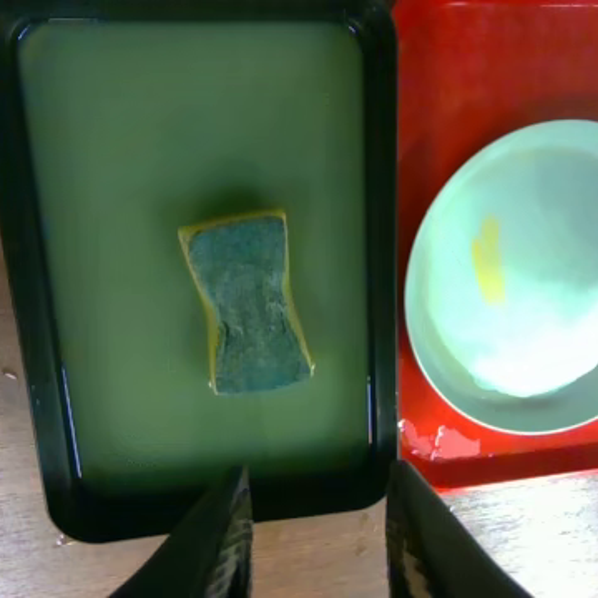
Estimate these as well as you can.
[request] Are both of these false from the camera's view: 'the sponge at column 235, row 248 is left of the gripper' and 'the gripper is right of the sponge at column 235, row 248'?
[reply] No.
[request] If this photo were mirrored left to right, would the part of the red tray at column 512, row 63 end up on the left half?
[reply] Yes.
